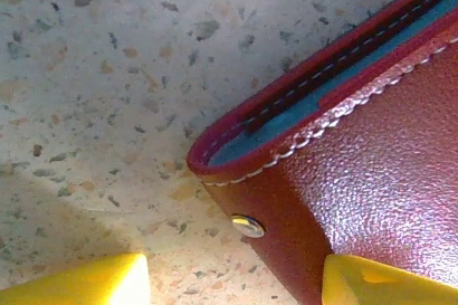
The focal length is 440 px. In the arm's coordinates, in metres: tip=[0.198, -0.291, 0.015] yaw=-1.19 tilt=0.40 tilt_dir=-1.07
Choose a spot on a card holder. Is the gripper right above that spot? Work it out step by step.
Card holder: at (408, 149)
Going straight down, the gripper lands at: (222, 254)
Gap right in the picture ≈ 0.031 m
Gap up in the picture ≈ 0.031 m
Picture right, in the arm's axes = (cos(yaw), sin(yaw)) = (cos(-1.19), sin(-1.19)) = (0.372, -0.928)
Picture up, in the arm's axes = (-sin(yaw), cos(yaw)) = (0.928, 0.372)
Move = gap right × picture right + gap up × picture up = 0.031 × (0.372, -0.928) + 0.031 × (0.928, 0.372) = (0.040, -0.017) m
New position = tip + move = (0.198, -0.291) + (0.040, -0.017) = (0.238, -0.308) m
Length of the move = √(0.040² + (-0.017)²) = 0.043 m
Lined up (within 0.02 m)? 0.043 ≥ 0.02, so no
